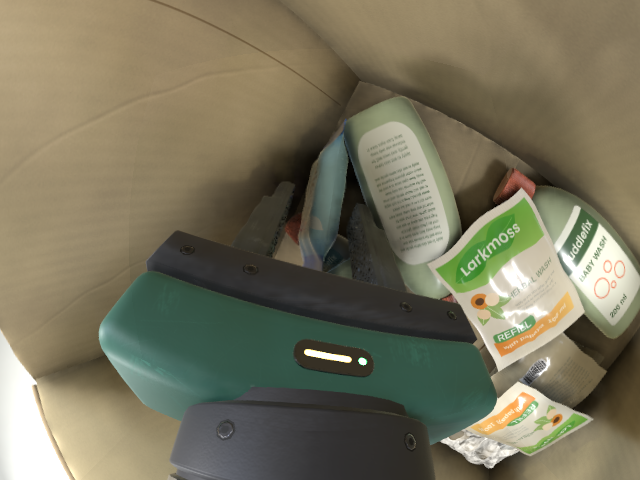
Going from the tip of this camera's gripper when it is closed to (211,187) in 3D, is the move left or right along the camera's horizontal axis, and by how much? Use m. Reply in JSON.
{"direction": "left", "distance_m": 0.072}

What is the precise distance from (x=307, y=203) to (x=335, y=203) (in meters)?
0.033

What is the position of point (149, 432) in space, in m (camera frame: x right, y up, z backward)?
(-0.118, -0.133, -0.100)

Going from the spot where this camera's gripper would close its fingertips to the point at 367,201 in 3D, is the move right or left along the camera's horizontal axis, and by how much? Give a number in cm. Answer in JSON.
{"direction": "right", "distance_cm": 3.4}

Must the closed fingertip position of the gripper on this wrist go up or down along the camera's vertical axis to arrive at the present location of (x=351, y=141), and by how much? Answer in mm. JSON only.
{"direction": "up", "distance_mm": 49}

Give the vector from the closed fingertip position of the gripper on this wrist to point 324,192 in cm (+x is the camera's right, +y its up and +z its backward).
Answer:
(0.2, 0.7, 2.3)

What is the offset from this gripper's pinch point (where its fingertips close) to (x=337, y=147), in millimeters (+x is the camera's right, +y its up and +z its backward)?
(11, 42, 18)

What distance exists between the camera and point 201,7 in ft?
0.215

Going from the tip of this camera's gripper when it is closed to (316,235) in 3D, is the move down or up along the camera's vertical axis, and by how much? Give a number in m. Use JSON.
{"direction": "down", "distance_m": 0.022}

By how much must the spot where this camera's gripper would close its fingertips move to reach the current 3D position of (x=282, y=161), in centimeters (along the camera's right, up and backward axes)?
(-3.1, 3.8, -0.3)

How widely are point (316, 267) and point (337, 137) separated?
9.6 centimetres

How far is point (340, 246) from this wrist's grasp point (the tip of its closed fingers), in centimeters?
3.8

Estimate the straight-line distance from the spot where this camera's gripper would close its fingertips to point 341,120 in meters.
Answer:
0.093

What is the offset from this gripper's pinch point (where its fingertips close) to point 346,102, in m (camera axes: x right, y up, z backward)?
(0.023, 0.104, -0.018)

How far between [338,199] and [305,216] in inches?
1.26

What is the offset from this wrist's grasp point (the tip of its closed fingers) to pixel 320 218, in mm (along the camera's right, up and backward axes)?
(-1, -11, 25)

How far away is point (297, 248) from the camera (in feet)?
0.832

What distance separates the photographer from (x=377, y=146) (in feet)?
0.525

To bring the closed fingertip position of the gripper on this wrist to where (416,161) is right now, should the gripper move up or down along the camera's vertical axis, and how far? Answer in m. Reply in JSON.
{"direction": "up", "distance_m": 0.028}

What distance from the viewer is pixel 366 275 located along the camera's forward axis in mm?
116
